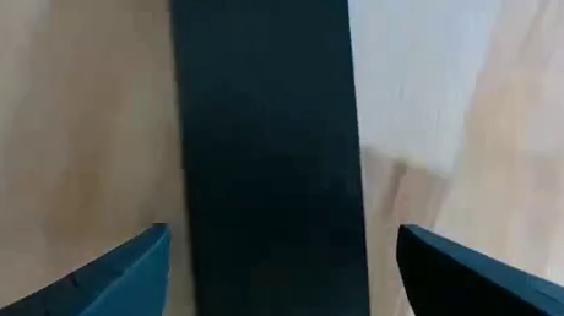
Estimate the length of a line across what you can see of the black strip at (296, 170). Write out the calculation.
Real size ≈ 5.1 cm
Edges: (187, 180), (359, 165)
Size in the image = √((359 − 187)² + (180 − 165)²) = 173 px
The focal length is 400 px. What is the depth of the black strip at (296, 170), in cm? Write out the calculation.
Depth = focal length × real size / size in the image = 400 × 5.1 / 173 = 11.8 cm
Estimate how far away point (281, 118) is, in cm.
11.6
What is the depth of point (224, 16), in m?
0.113
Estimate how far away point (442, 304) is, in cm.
8.6
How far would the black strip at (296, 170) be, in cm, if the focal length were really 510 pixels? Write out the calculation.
Depth = focal length × real size / size in the image = 510 × 5.1 / 173 = 15.0 cm
